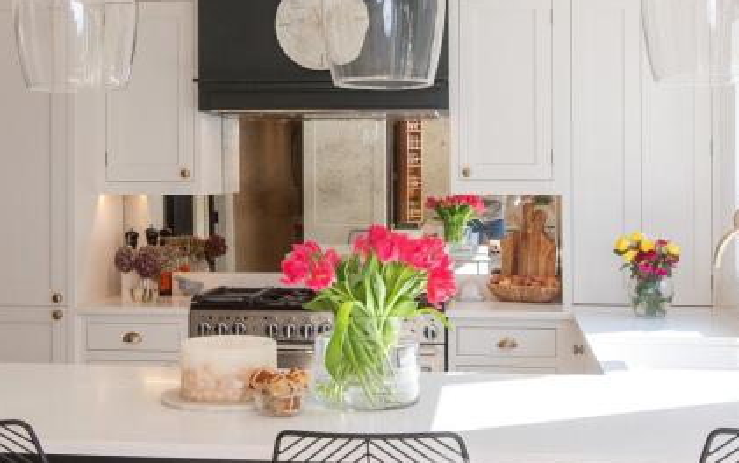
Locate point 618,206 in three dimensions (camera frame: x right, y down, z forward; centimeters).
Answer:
(106, -11, 566)

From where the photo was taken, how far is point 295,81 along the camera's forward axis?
5.55 meters

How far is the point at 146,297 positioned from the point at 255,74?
119cm

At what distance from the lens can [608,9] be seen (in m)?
5.62

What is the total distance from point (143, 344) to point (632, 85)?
2398 mm

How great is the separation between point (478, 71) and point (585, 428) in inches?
119

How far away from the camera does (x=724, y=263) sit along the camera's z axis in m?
5.54

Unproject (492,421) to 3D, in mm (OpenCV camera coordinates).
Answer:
(269, 425, 2906)

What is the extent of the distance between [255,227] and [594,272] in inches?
61.7

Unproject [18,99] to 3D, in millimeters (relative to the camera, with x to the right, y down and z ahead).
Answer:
(-1561, -592, 5498)

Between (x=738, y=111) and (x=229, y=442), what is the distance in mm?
3331

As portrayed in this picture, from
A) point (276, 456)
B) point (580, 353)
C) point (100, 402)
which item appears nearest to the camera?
point (276, 456)

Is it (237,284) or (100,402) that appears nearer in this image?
(100,402)

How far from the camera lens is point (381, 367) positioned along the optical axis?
3.02 meters

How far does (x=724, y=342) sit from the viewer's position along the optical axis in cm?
460

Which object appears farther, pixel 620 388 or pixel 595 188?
pixel 595 188

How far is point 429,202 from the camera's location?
5968 mm

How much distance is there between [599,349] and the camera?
460 cm

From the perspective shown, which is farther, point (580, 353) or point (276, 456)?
point (580, 353)

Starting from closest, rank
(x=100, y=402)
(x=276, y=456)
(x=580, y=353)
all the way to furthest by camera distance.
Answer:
1. (x=276, y=456)
2. (x=100, y=402)
3. (x=580, y=353)

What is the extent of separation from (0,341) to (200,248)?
42.7 inches

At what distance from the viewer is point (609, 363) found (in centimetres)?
439

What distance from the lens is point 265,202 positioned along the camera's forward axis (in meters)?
6.05
